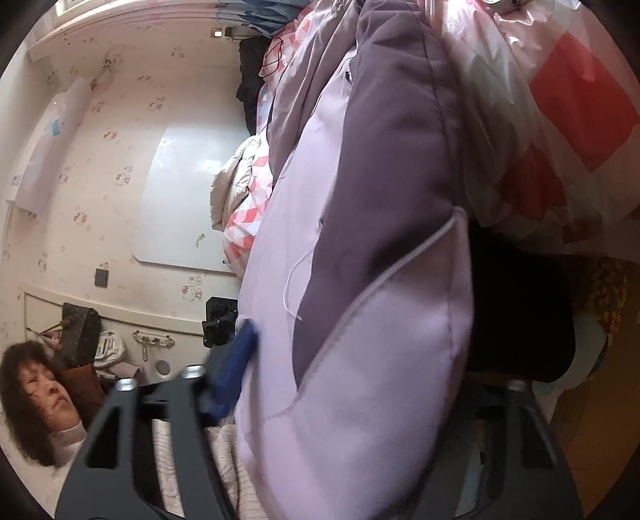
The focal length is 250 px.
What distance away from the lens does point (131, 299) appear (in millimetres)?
953

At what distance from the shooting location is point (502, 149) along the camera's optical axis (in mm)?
110

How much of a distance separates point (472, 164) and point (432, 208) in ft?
0.39

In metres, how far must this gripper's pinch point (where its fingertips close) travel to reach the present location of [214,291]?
1.11

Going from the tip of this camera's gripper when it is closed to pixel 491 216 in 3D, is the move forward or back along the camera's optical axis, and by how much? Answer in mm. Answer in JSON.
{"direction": "forward", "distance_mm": 25}

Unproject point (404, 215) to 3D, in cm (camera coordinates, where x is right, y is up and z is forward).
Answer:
(2.3, 1.2, 6.3)

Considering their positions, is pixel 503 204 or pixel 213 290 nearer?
pixel 503 204

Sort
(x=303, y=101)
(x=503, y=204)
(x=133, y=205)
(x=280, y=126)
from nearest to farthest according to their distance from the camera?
(x=503, y=204) → (x=303, y=101) → (x=280, y=126) → (x=133, y=205)

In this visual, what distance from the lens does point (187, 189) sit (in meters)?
1.10

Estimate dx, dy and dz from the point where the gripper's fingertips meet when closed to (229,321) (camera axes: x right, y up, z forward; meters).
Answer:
(-0.197, -0.095, 0.375)

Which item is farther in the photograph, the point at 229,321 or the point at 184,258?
the point at 184,258

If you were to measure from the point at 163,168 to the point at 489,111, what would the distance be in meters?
1.41

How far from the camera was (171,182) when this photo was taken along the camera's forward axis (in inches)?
42.44

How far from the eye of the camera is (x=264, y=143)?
2.813ft

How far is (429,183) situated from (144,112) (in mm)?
1737

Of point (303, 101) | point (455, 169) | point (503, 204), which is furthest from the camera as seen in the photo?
point (303, 101)

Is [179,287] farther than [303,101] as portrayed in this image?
Yes

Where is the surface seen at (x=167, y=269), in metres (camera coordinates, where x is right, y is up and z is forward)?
(-0.734, -0.041, 1.037)

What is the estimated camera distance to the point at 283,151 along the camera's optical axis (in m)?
0.48

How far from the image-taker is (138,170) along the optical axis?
3.331ft

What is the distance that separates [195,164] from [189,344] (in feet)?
3.04

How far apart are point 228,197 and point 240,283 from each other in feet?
1.49

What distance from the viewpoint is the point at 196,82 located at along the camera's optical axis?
3.806 ft

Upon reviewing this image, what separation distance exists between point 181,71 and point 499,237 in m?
1.95

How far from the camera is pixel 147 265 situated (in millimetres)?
1002

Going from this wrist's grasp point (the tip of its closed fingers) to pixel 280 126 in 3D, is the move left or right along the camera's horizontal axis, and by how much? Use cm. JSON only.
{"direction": "left", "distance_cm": 7.7}

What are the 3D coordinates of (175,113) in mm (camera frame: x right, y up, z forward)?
(-865, 898, 1108)
